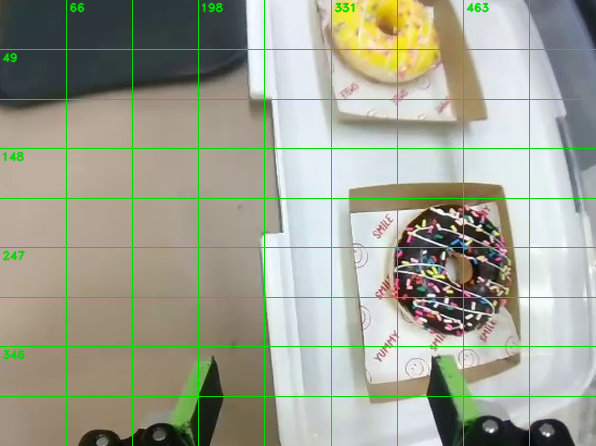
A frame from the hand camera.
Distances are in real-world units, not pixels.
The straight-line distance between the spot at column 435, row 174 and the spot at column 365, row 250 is eight centimetres.
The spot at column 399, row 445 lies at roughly twenty-three centimetres from the camera.
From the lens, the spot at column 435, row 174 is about twenty-seven centimetres away.
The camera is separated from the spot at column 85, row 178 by twenty-seven centimetres.
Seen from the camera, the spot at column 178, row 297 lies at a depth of twenty-six centimetres.
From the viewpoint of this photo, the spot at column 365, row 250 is twenty-five centimetres away.
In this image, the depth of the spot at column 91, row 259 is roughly twenty-six centimetres.
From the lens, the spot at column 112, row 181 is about twenty-seven centimetres away.
